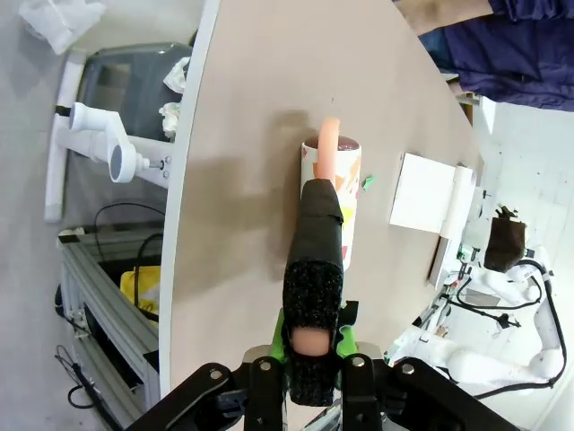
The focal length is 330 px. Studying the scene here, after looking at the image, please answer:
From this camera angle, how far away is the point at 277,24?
19.0cm

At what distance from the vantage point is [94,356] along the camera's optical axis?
2.302ft

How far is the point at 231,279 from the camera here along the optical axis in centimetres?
22.9

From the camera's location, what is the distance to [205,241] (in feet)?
0.66

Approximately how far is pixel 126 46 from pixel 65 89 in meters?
0.22

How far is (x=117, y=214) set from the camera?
3.090ft

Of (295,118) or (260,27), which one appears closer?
(260,27)

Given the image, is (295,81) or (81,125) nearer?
(295,81)

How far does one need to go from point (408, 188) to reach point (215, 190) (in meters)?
0.32

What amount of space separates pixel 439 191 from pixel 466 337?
12.354ft

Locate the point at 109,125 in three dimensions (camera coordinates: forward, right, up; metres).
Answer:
(0.295, -0.185, 0.099)

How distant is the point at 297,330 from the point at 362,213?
0.28 m

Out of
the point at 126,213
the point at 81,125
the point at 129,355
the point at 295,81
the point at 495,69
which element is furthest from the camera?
the point at 126,213

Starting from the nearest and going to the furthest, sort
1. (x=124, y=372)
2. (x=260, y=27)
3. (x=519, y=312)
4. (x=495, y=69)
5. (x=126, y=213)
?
(x=260, y=27)
(x=495, y=69)
(x=124, y=372)
(x=126, y=213)
(x=519, y=312)

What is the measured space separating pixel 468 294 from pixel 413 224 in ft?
9.07

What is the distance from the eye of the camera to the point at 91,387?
2.081 feet

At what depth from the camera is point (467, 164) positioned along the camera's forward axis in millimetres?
893

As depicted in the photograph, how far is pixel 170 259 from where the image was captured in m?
0.19

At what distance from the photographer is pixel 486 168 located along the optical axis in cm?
336.3

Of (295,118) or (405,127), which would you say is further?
(405,127)

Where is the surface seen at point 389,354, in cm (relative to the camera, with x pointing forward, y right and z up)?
(111.2, 38.4, -50.2)

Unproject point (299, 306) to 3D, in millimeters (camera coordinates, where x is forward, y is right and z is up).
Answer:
(100, 4, -27)

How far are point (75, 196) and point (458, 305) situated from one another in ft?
9.10
